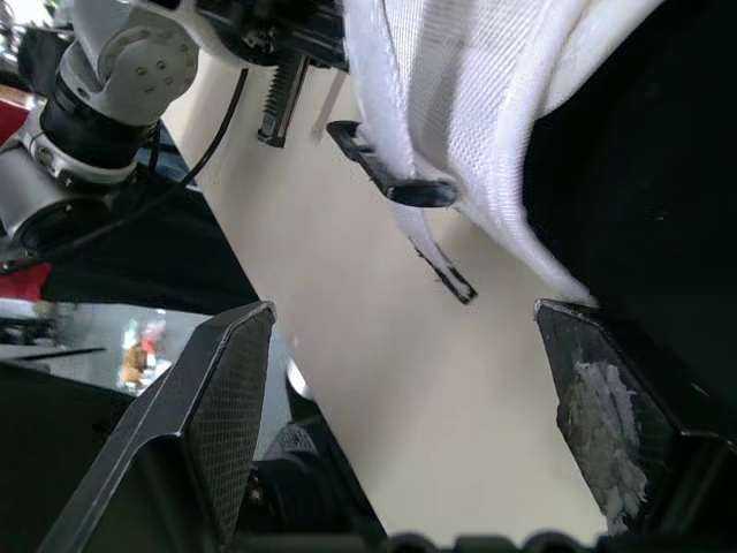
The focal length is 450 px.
more distant: the point at column 92, row 216 or the point at column 226, row 535: The point at column 92, row 216
the point at column 537, row 482 depth: 13.6 cm
the point at column 382, row 245 compared to the point at column 480, row 127, nearer: The point at column 480, row 127
the point at column 382, row 245 distance from the point at column 480, row 127: 12.2 cm
the point at column 522, row 31 depth value: 7.7 cm
the point at column 352, row 427 depth: 20.5 cm
Euclidean distance the point at column 92, row 216 to the point at column 226, row 535: 29.4 cm
distance from the point at column 352, row 427 to the point at column 522, row 31: 17.2 cm
